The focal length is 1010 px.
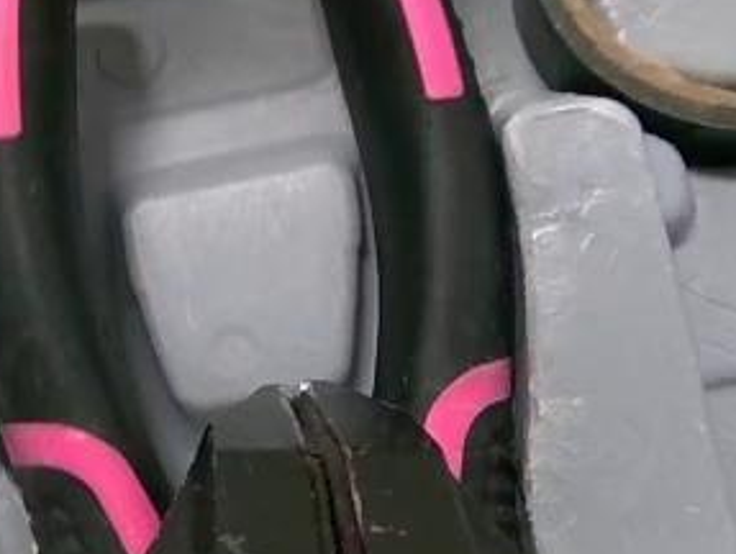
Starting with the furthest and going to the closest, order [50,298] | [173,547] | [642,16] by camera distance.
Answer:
[642,16] > [50,298] > [173,547]

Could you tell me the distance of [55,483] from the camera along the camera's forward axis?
9.0cm

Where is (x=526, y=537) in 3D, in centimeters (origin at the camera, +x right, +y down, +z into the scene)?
(1.6, 2.6, 10.3)

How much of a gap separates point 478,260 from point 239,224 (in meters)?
0.027

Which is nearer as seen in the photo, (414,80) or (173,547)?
(173,547)

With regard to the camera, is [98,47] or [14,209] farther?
[98,47]

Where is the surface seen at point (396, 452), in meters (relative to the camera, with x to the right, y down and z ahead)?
(0.002, 0.014, 0.081)

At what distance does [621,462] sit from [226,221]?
0.049 metres

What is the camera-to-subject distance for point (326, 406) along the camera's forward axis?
0.093 m

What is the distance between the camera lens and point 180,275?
0.366 ft

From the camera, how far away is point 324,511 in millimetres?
72

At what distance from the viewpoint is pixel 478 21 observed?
0.397 ft

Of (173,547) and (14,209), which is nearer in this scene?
(173,547)

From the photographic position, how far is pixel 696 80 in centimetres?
11.6

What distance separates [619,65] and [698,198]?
1.7 centimetres

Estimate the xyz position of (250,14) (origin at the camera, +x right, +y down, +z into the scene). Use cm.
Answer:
(-1.4, -3.1, 12.0)

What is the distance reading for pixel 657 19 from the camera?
0.118 metres

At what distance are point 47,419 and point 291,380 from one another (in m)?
0.029

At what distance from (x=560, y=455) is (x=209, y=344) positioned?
3.9 cm

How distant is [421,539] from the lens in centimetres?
6.7

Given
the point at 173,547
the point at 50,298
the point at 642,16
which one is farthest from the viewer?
the point at 642,16

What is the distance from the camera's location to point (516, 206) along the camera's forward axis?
10.6cm

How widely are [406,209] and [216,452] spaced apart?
3.6cm
